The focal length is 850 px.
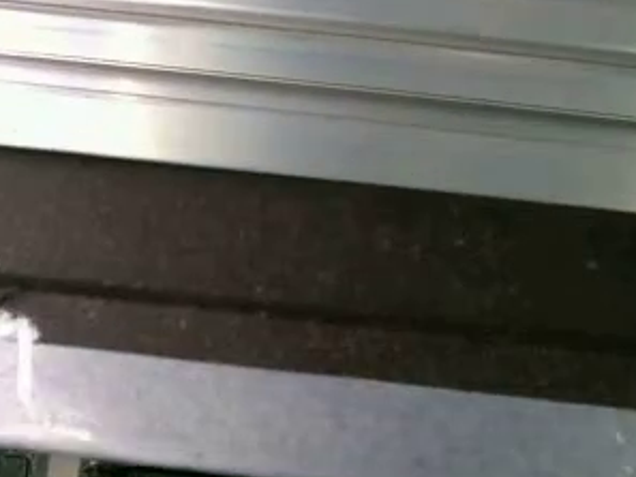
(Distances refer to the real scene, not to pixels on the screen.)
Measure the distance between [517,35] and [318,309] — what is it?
7.70 inches

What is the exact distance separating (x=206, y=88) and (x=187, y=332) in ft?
0.609

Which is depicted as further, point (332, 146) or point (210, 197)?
point (332, 146)

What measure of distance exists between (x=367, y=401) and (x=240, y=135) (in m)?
0.183

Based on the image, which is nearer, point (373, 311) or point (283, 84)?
point (373, 311)

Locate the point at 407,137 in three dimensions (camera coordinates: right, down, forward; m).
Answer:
(0.024, -0.027, 0.229)

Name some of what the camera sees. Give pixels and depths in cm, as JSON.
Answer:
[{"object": "case wall", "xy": [309, 411], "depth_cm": 5.2}]

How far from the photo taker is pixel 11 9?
9.16 inches

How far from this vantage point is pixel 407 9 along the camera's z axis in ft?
0.761

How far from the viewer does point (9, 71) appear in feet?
0.758

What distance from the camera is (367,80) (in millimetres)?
230

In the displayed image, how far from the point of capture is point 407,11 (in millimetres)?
232

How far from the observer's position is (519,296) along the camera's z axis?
0.051m

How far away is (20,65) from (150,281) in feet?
0.656

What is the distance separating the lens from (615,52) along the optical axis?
0.752 feet

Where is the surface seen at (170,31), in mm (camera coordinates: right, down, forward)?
(-40, -56, 232)

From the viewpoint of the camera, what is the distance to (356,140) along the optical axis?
22.9 cm
